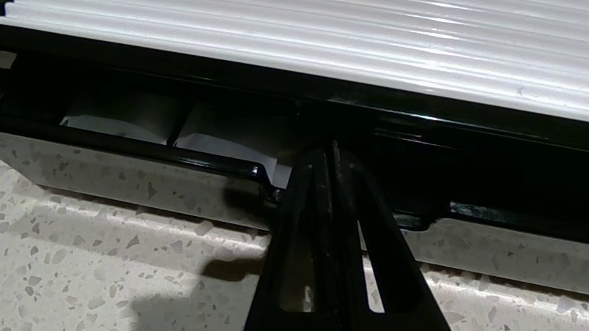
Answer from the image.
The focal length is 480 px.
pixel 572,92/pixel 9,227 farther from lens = Pixel 9,227.
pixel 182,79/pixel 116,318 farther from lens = Pixel 116,318.
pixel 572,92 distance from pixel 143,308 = 13.8 centimetres.
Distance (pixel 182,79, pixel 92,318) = 9.2 centimetres.
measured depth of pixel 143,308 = 15.5 centimetres.
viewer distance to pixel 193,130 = 13.8 centimetres.
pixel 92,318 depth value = 15.5 centimetres.
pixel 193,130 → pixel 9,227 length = 8.6 centimetres.
